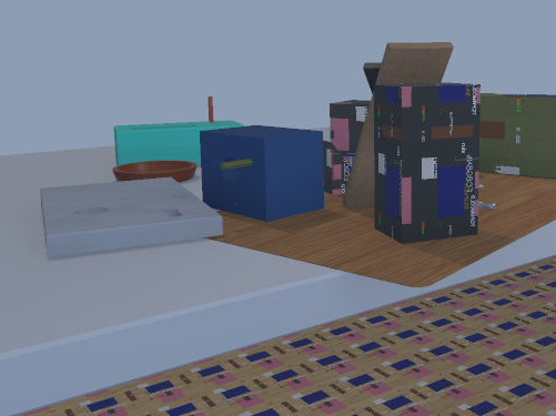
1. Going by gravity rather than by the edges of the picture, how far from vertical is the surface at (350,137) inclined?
0 deg.
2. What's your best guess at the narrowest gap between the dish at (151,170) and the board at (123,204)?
3.6 cm.
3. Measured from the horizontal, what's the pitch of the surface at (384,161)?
90 deg.
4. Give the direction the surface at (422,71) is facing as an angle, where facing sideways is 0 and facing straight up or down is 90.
35 deg.
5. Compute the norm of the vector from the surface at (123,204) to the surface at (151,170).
22.6 cm.
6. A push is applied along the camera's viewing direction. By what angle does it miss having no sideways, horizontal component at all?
77 deg.
